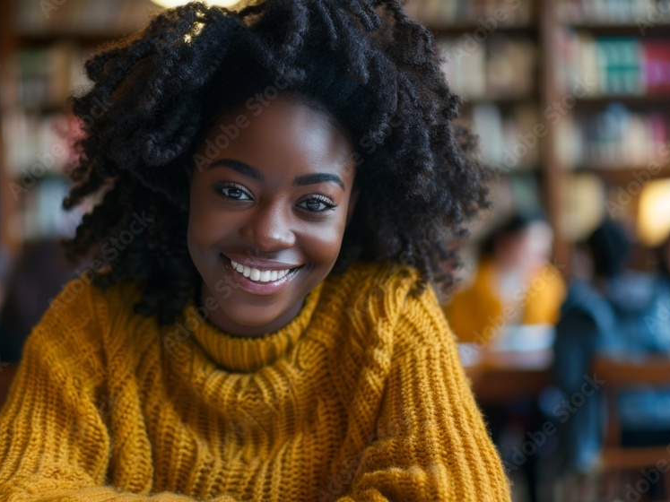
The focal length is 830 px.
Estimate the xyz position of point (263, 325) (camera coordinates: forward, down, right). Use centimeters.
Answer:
(121, 11, -10)

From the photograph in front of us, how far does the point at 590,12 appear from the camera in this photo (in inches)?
195

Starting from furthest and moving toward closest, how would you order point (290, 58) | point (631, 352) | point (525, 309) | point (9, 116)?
point (9, 116) > point (525, 309) > point (631, 352) > point (290, 58)

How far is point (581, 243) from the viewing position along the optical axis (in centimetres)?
508

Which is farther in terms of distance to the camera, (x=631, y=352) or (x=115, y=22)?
(x=115, y=22)

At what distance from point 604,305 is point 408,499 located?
2.39 meters

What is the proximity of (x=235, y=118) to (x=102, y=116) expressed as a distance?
20 centimetres

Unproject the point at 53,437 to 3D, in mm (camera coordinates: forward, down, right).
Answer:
(1147, 261, -393)

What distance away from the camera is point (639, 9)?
495 cm

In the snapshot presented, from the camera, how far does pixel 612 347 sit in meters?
3.19

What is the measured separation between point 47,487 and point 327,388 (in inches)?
15.9

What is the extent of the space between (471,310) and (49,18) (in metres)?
2.99

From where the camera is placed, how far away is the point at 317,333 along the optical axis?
1216 mm

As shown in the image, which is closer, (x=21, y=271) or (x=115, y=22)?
(x=21, y=271)

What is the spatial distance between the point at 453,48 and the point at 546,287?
164cm

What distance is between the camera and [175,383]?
1.21 meters

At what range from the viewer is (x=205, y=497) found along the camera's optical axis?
1150 mm

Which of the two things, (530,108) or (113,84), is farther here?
(530,108)

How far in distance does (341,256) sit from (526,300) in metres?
2.77

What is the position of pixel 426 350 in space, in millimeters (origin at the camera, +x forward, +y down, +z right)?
(1163, 138, 127)

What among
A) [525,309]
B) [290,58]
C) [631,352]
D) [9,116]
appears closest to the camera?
[290,58]

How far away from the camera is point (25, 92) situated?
4828 mm

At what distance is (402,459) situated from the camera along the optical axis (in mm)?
1067
